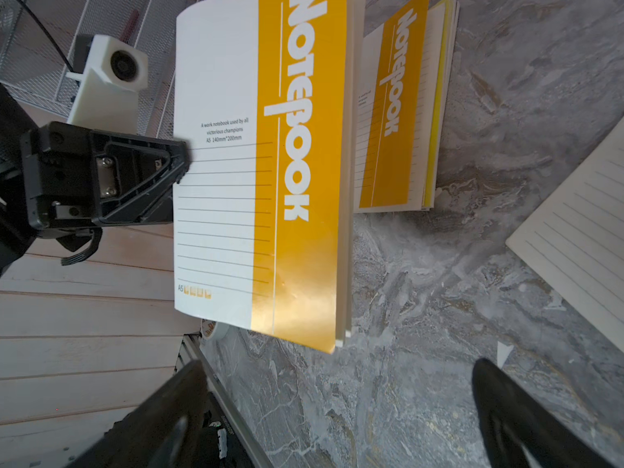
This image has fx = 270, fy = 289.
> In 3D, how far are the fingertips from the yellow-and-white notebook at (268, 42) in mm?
175 mm
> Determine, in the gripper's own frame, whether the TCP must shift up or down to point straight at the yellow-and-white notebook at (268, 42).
up
